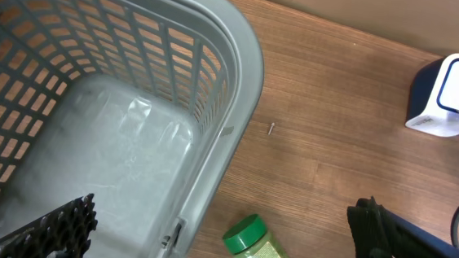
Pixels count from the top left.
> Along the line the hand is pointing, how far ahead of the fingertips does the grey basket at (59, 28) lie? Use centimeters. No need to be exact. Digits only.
27
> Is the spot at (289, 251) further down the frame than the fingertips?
yes
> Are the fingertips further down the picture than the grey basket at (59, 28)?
yes
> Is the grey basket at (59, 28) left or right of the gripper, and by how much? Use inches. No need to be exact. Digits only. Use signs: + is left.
8
